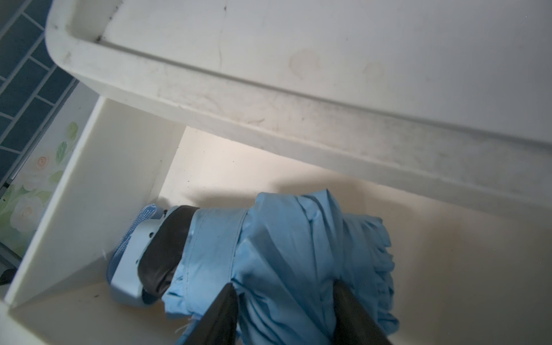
Centering the tool tip on the drawer near (89, 194) calls for a sideways translation of 0.116 m to the left.
You point straight at the blue umbrella near (283, 253) after moving 0.002 m to the right and 0.020 m up.
The gripper's vertical error to the drawer near (89, 194), expressed in its own frame, is 0.027 m up.
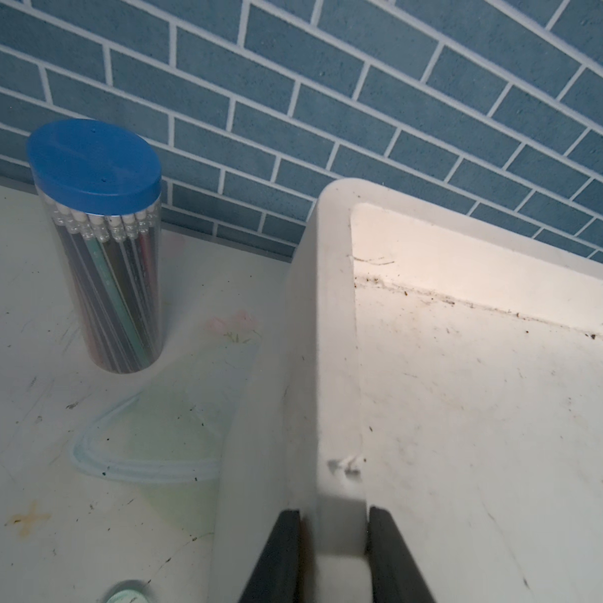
Centering the tool tip on the blue lid near (95, 169) calls for a sideways translation of 0.139 m to the left.
The gripper's vertical error to the blue lid near (95, 169), expressed in its own frame, is 0.074 m up.
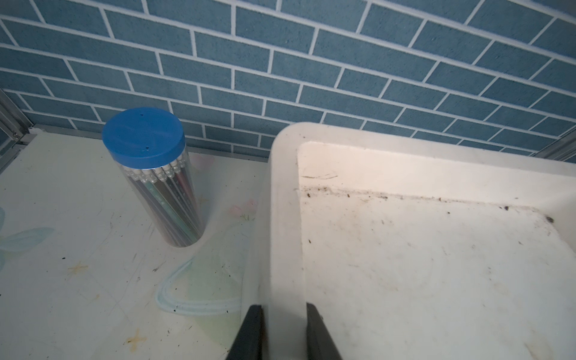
Centering the tool tip on the blue-lidded pencil tube near (156, 175) calls for a sideways translation of 0.122 m to the left.
The gripper's vertical error to the blue-lidded pencil tube near (156, 175), expressed in its own frame, is 0.014 m up.
